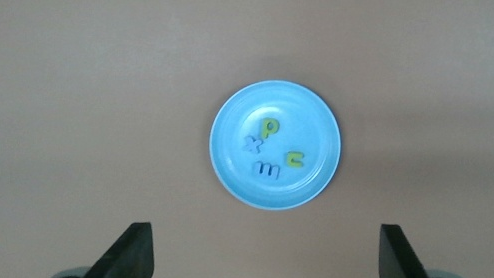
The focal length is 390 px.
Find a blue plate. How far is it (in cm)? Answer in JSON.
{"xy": [274, 140], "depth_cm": 61.2}
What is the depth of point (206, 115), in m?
0.617
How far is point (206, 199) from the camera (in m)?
0.624
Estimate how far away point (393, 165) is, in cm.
61.9
